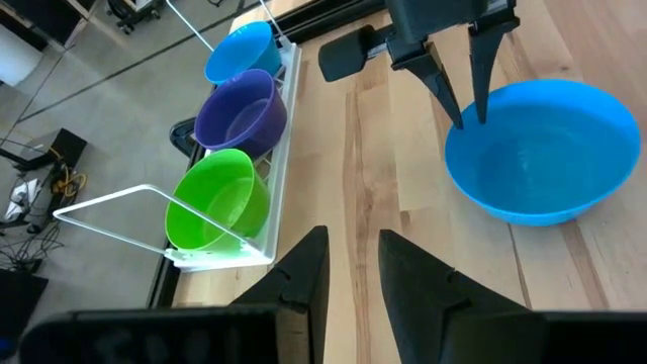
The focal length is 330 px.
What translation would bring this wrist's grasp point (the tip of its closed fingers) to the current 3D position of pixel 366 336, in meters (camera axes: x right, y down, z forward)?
(0.023, 0.104, 0.156)

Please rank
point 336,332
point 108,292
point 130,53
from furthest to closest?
point 130,53 → point 108,292 → point 336,332

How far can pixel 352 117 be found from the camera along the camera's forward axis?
39.2 cm

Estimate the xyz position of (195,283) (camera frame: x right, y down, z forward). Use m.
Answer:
(-0.150, 0.113, 0.374)

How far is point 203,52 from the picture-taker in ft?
8.764

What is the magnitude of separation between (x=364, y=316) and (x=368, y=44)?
220mm

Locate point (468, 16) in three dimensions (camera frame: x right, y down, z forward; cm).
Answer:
(7.4, -8.8, 17.0)

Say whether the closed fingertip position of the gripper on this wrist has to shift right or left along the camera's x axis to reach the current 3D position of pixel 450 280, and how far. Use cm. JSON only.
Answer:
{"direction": "right", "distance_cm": 1.7}

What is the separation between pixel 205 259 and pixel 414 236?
22.4cm

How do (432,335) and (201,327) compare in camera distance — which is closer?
(201,327)

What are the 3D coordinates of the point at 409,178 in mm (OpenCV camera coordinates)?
(81, -7, 318)

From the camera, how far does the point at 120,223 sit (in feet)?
6.633

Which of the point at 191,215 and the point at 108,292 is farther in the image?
the point at 108,292

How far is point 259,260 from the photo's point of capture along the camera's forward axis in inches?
13.49

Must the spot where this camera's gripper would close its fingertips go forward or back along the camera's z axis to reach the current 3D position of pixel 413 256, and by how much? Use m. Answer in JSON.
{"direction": "back", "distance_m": 0.026}

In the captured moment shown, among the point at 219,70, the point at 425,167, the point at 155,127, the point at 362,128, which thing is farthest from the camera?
the point at 155,127

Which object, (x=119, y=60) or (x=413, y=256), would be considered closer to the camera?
(x=413, y=256)

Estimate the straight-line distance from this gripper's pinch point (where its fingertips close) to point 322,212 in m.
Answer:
0.234

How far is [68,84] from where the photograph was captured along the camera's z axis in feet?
12.307

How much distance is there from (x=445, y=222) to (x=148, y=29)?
4.212 metres

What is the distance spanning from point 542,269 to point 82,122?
379.5 centimetres

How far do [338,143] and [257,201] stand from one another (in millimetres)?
116

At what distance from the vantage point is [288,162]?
1.321 ft

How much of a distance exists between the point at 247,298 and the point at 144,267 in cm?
197.2

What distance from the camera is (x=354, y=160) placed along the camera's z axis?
35.9cm

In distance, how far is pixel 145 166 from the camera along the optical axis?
2.228 meters

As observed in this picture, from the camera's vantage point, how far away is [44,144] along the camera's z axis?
261.8 cm
